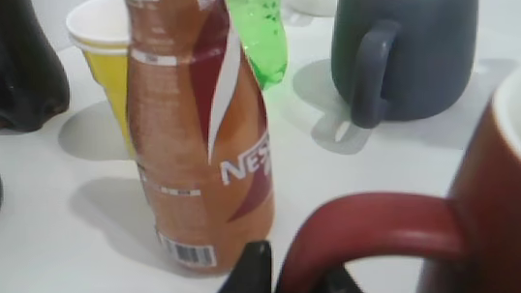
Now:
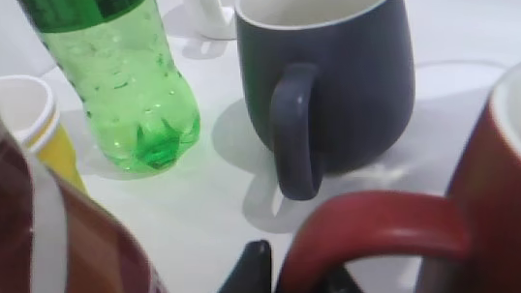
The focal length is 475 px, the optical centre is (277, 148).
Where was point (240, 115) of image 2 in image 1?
[318, 70]
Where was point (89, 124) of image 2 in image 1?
hidden
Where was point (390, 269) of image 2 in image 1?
[422, 191]
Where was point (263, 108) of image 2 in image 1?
[348, 56]
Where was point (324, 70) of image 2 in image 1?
[406, 29]
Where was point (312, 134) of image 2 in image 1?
[382, 82]
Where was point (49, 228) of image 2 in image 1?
[231, 54]
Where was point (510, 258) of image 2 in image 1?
on the gripper
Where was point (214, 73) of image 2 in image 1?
[300, 38]
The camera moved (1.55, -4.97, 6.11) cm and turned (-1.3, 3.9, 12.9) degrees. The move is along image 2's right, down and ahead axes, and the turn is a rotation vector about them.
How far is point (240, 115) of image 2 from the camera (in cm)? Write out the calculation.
In image 1: (318, 70)
Lens distortion: small
With the camera's turn undone = (318, 70) rotated by (1.3, -3.9, -12.9) degrees = (266, 56)
Shift in y = 56 − 115 = -59 px
Pixels from centre = 56 − 148 = -92 px
Depth = (focal length × move down − pixels from centre × move ahead) ÷ shift = (475 × (-4.97) − (-92) × 6.11) ÷ (-59) = (-2360.75 − (-562.12)) ÷ (-59) = -1798.63 ÷ (-59) = 30.5 cm
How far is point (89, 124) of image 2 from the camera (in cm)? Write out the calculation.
In image 1: hidden, so can't triangulate
Depth ≈ 26.4 cm
